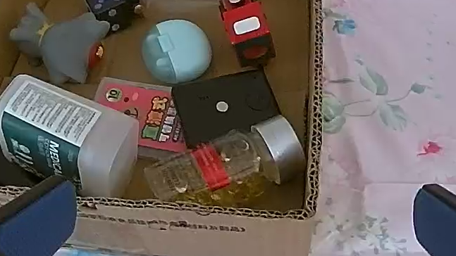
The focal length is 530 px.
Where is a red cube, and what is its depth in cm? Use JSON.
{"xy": [247, 32], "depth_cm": 36.1}
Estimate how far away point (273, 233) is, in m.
0.270
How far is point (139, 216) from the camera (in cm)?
26.5
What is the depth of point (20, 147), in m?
0.296
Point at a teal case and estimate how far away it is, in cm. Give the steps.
Position in the image: (177, 49)
Edge pixels: (142, 58), (210, 44)
Apparent span = √((210 - 142)² + (58 - 44)²) = 69 px
Real span ≈ 5.3 cm
Distance from the camera = focal length · real span / apparent span = 530 · 5.3 / 69 = 40.7 cm
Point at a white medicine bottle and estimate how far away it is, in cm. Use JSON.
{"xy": [64, 133], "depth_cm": 28.2}
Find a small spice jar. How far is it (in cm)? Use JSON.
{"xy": [230, 162], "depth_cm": 29.8}
